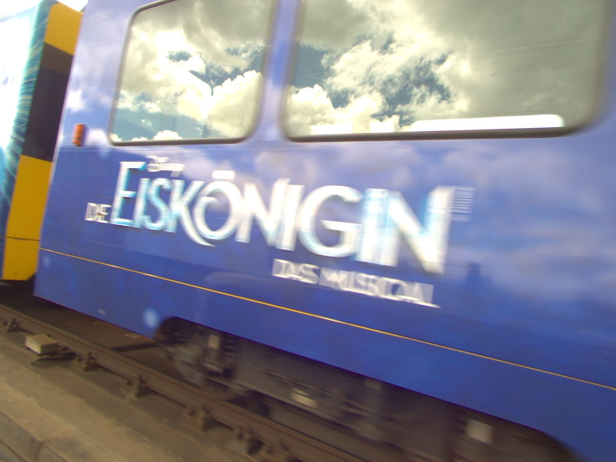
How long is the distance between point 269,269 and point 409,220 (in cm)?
80

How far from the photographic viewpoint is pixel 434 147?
181 cm

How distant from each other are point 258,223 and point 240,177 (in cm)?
33

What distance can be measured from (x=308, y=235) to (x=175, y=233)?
1.01m

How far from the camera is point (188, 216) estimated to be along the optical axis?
8.19 feet

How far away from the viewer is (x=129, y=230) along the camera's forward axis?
274 cm

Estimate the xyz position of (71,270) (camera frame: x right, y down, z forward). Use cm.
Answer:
(-196, 32, 308)

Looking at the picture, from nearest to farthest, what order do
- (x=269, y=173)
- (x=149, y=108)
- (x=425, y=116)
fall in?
1. (x=425, y=116)
2. (x=269, y=173)
3. (x=149, y=108)

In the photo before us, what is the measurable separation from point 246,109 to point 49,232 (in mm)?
2192

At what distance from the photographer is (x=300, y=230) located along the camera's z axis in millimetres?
2075

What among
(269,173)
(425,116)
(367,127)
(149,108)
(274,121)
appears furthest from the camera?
(149,108)

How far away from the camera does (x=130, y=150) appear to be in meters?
2.88

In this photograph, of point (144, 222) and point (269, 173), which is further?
point (144, 222)

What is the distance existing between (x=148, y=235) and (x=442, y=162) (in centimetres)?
198

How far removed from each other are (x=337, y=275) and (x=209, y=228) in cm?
93

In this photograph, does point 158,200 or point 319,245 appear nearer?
point 319,245

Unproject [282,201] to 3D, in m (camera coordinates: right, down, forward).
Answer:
(-0.14, -0.16, 2.17)

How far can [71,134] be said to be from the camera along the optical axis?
332 centimetres

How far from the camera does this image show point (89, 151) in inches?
124

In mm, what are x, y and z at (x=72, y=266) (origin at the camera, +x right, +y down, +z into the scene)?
(-1946, 281, 3064)

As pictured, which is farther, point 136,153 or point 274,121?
point 136,153

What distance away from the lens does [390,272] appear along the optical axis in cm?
180

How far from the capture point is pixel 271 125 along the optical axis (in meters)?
2.59
